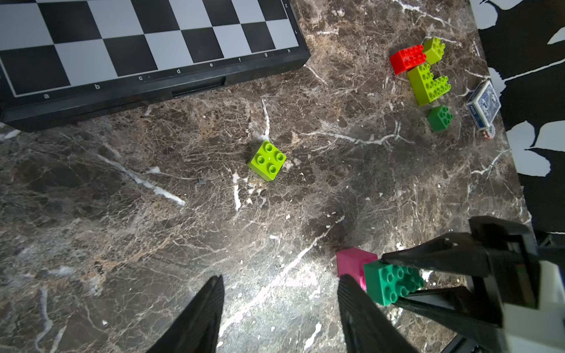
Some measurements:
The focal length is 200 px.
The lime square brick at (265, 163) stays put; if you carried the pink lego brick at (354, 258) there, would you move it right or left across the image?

left

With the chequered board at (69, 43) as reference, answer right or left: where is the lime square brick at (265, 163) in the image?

right

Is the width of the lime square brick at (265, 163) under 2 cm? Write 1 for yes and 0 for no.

0

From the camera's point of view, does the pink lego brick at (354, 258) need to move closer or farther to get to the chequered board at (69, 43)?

closer

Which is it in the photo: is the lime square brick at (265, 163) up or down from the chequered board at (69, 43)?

down

